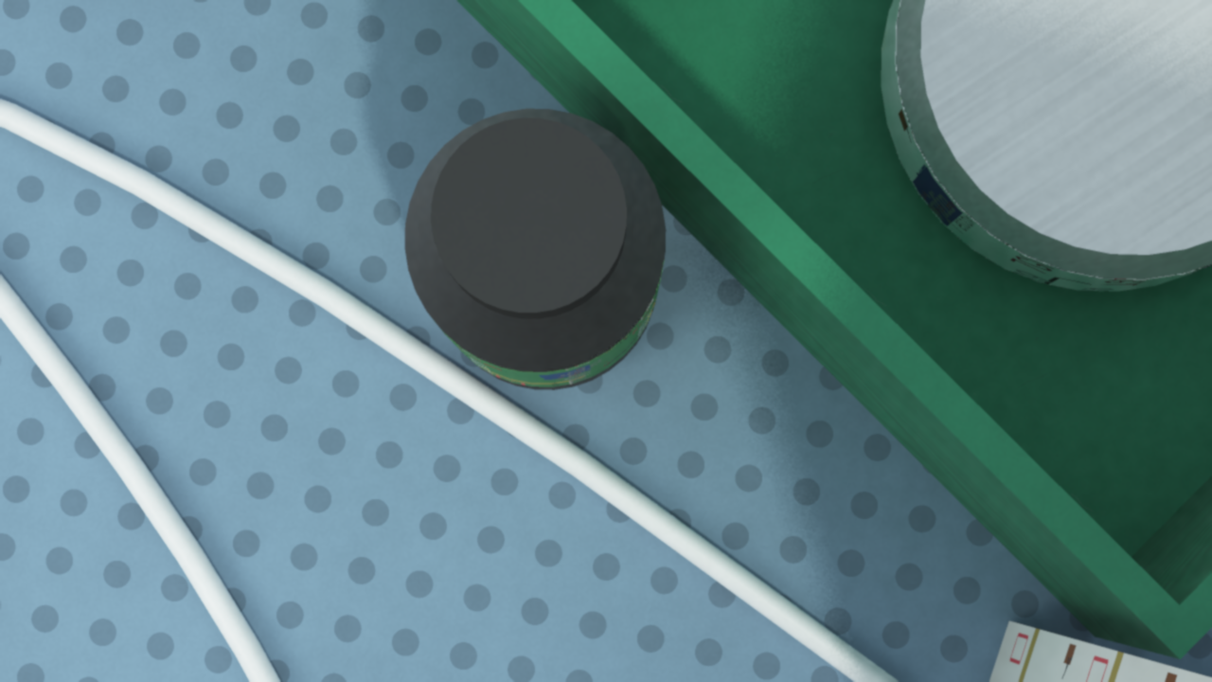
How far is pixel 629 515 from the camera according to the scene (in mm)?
497

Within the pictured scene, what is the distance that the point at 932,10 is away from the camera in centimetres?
46.8

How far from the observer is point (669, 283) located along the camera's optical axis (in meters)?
0.503

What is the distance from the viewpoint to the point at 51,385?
50.2 centimetres

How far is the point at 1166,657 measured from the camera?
0.498m

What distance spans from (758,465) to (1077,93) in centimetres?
9.5

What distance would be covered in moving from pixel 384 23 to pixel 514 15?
0.062 meters

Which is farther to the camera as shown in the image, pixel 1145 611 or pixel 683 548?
pixel 683 548

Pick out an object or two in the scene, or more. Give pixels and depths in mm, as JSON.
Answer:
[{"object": "bottle", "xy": [537, 246], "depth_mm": 393}]

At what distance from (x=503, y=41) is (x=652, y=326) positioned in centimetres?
6.2

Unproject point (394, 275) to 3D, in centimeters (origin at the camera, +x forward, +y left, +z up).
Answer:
(50.3, 4.1, 1.3)

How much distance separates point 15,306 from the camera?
49.8cm

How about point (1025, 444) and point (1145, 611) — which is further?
point (1025, 444)

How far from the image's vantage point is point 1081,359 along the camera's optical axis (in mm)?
499

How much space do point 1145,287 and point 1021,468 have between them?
0.088 meters

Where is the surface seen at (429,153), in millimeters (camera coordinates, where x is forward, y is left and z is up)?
(505, 35, 37)

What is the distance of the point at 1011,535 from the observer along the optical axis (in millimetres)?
475
